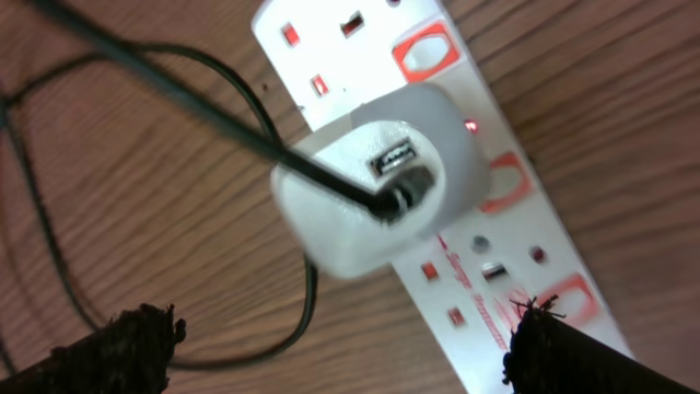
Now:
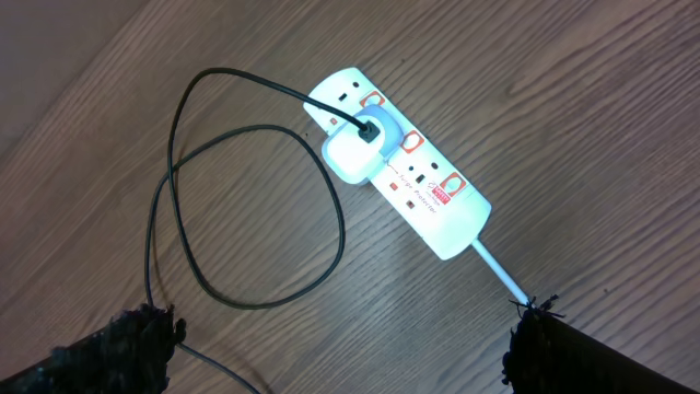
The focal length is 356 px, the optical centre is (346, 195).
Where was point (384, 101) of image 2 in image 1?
[456, 56]
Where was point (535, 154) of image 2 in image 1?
out of view
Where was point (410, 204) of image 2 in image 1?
[457, 317]
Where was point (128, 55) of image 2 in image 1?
out of view
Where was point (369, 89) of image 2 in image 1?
[424, 14]
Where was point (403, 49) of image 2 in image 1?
out of view
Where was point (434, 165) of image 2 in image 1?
[538, 254]
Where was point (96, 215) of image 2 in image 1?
out of view
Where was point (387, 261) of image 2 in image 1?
[384, 362]
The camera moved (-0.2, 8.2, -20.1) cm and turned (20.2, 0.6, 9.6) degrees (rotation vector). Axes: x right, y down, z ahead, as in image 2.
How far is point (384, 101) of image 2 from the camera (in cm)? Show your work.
Match in image 1: (456, 56)
Lens distortion: small
Without the rotation = (456, 56) rotated by (-20.2, -0.6, -9.6) degrees = (431, 173)
Disparity in y = 173 − 101 = 72 px
Pixels from centre = 173 − 195 = -22 px
Depth = (focal length × move down − pixels from centre × move ahead) ÷ disparity = (356 × 8.2 − (-22) × (-20.1)) ÷ 72 = (2919.2 − 442.2) ÷ 72 = 2477 ÷ 72 = 34.4 cm
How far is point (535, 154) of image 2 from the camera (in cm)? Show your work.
Match in image 1: out of view, so can't triangulate
Depth ≈ 32.5 cm
